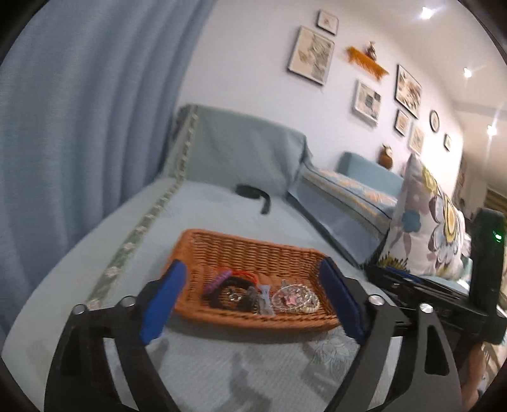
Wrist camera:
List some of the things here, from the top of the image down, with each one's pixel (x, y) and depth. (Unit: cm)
framed picture: [311, 58], 106.3 cm
framed picture: [367, 104], 125.0 cm
framed picture: [402, 124], 135.9 cm
brown owl figurine: [385, 159], 140.5 cm
black strap: [247, 191], 101.2 cm
brown wicker basket: [202, 251], 34.7 cm
purple hair clip: [212, 285], 25.0 cm
beaded bracelet: [290, 298], 27.6 cm
beaded bracelet: [313, 305], 27.7 cm

